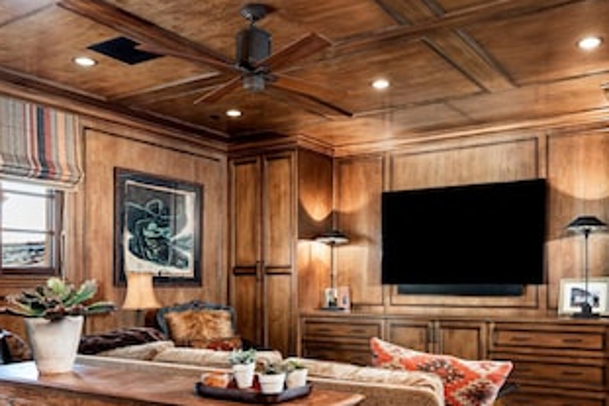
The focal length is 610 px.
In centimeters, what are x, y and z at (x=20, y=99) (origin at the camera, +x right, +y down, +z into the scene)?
(-215, -76, 501)

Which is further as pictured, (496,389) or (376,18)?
(376,18)

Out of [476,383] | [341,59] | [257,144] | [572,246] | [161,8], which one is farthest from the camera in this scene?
[257,144]

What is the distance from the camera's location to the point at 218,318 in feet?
19.3

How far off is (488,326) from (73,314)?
11.6ft

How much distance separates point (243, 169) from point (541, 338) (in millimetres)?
3511

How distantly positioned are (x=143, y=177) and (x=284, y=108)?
1.46m

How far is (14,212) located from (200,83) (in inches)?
69.3

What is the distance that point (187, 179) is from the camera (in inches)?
249

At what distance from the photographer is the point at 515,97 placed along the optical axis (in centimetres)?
511

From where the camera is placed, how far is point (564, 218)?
5.52 meters

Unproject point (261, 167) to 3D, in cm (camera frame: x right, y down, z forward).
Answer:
(-44, -34, 657)

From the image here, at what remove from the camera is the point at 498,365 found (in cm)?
230

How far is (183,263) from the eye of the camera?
6.11 metres

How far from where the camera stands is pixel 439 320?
17.4ft

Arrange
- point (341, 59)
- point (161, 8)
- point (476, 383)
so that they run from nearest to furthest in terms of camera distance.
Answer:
1. point (476, 383)
2. point (161, 8)
3. point (341, 59)

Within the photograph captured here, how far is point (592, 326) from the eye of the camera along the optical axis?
457 cm

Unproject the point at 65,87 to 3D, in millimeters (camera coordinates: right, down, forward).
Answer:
(-1882, -885, 5193)

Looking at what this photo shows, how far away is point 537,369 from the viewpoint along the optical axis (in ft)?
15.6

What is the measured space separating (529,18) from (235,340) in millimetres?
3659

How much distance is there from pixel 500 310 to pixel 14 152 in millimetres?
4355

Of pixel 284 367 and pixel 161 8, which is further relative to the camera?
pixel 161 8

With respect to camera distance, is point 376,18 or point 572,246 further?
point 572,246
